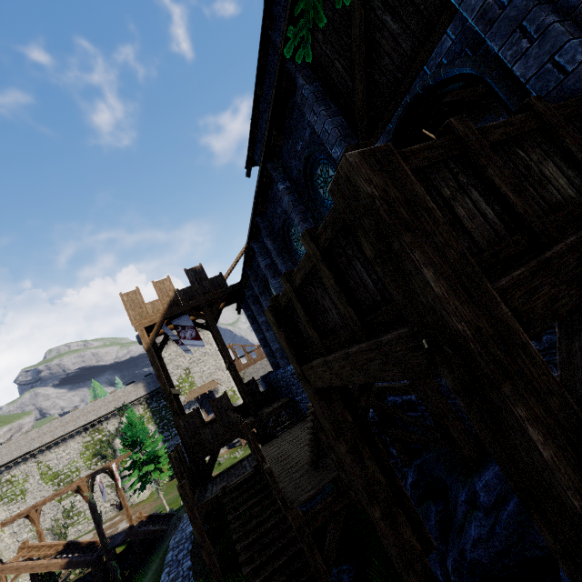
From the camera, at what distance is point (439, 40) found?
3.93 m

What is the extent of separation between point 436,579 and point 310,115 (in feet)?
33.9

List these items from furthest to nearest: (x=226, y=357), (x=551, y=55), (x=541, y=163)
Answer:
1. (x=226, y=357)
2. (x=551, y=55)
3. (x=541, y=163)

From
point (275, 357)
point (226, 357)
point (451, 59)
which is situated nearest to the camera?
point (451, 59)

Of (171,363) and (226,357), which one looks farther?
(171,363)

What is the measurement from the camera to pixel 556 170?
2.30 meters

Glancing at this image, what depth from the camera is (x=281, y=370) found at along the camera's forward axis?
763 inches

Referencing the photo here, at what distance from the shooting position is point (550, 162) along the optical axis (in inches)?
91.2

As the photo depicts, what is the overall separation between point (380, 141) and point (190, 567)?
58.9ft

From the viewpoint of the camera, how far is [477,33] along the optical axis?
3.53 metres

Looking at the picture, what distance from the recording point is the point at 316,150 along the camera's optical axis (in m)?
7.18

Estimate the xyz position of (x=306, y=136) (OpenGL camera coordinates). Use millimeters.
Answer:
(408, 3956, -7469)

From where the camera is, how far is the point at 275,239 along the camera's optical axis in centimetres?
1165

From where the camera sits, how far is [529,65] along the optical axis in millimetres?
2996

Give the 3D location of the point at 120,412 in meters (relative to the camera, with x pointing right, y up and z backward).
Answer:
(-27.17, -19.35, -46.38)

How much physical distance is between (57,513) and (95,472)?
106 feet

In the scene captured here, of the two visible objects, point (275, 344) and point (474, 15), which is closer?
point (474, 15)

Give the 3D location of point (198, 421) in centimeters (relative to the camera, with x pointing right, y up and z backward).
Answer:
(-508, -718, -1602)

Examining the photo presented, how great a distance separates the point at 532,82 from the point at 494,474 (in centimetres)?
513

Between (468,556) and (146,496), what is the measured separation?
5286 centimetres

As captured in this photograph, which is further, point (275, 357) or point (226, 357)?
point (275, 357)

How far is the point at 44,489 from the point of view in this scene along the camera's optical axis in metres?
41.5

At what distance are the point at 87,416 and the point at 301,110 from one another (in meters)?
54.9
